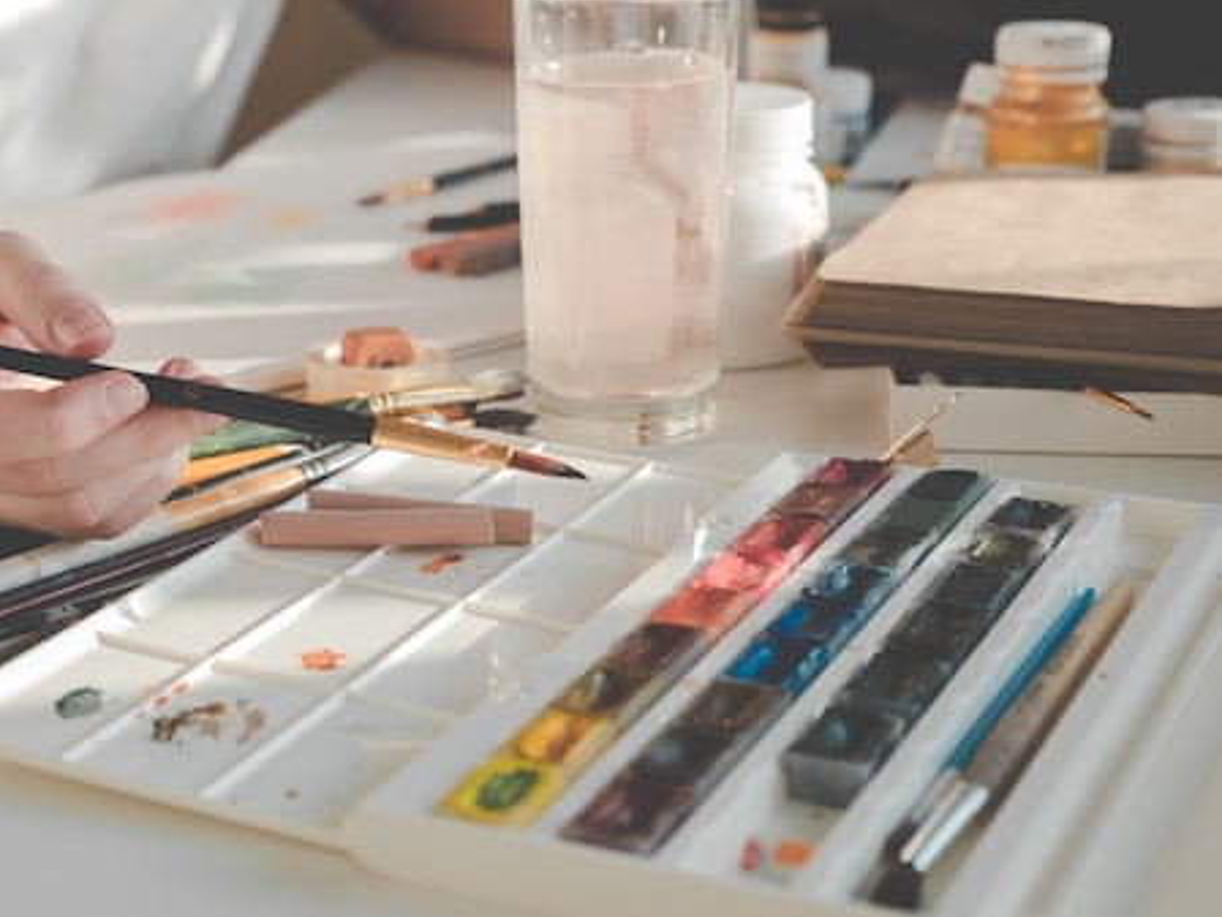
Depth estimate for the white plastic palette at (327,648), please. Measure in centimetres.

Close to 86.4 cm.

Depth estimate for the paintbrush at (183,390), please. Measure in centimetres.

Close to 91.3 cm.

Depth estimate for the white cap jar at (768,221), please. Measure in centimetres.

Close to 106.9 cm.

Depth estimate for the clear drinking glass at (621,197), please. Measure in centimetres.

Close to 101.1 cm.

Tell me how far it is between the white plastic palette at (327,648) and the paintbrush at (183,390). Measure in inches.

Just about 3.5 in.

